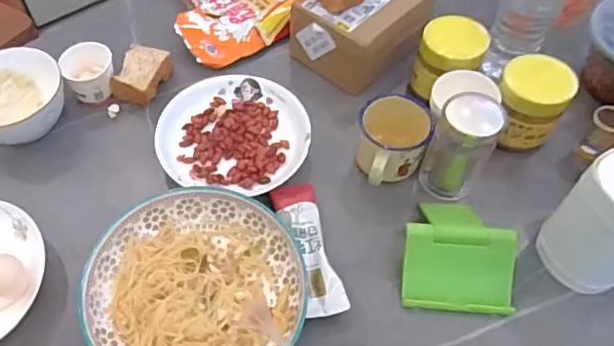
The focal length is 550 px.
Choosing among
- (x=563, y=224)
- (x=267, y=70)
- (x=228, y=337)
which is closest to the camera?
(x=228, y=337)

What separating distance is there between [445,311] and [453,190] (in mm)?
142

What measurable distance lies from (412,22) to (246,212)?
12.45 inches

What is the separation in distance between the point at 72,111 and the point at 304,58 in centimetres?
31.4

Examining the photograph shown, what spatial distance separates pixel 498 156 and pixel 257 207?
310 mm

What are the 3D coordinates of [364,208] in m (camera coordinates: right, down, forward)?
(0.058, 0.037, 0.615)

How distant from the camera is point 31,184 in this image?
0.634m

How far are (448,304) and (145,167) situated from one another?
1.218 ft

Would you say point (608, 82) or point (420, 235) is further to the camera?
point (608, 82)

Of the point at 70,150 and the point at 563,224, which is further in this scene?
the point at 70,150

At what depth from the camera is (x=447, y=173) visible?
0.627m

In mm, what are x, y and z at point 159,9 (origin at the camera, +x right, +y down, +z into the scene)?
(-216, -239, 777)

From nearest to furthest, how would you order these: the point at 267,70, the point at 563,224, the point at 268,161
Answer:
the point at 563,224, the point at 268,161, the point at 267,70

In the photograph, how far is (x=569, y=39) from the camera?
80.4cm

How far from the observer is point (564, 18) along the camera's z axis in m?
0.803

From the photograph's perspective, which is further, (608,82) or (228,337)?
(608,82)

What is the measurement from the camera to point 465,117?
62.7 cm

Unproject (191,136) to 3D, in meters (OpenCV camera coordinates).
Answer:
(-0.141, -0.044, 0.653)

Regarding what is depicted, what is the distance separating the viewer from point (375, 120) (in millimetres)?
623

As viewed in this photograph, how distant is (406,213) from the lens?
24.68 inches

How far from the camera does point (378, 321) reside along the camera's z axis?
551 millimetres

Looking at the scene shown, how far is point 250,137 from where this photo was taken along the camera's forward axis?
2.142 ft

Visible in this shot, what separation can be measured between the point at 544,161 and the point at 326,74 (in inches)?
10.58
